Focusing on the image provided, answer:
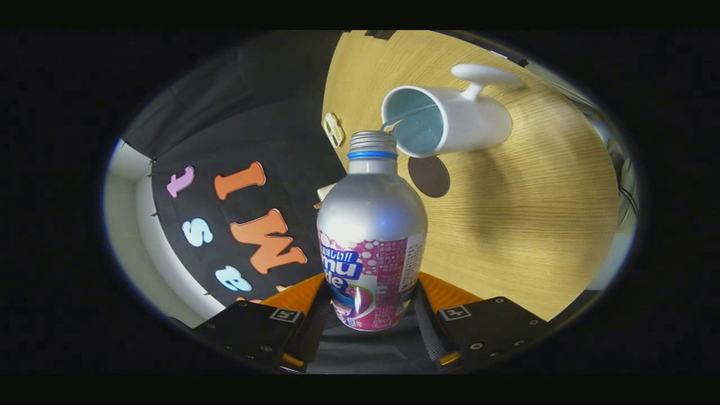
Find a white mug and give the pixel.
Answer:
(444,121)

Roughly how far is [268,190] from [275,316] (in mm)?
689

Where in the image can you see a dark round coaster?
(428, 176)

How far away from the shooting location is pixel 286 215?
0.686 metres

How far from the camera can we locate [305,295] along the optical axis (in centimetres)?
9.8

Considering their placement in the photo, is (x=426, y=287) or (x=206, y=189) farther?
(x=206, y=189)

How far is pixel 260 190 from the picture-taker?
0.641m

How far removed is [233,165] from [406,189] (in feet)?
2.499

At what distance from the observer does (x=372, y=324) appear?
108 millimetres

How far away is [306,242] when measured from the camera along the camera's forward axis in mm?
726

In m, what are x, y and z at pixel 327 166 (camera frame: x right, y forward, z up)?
(-0.147, 0.708, 0.198)

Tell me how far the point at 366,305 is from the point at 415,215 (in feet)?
0.230

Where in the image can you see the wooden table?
(534,214)

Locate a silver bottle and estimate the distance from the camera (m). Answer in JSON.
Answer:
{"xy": [371, 225], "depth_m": 0.084}

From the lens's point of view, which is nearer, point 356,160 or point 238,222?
point 356,160

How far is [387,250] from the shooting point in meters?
0.087

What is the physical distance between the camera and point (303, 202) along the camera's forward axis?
701mm

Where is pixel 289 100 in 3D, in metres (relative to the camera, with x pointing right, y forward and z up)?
(-0.314, 0.606, 0.535)

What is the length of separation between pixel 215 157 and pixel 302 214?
48.9 centimetres

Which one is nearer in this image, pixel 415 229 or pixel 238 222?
pixel 415 229

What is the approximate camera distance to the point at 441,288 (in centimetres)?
10.1
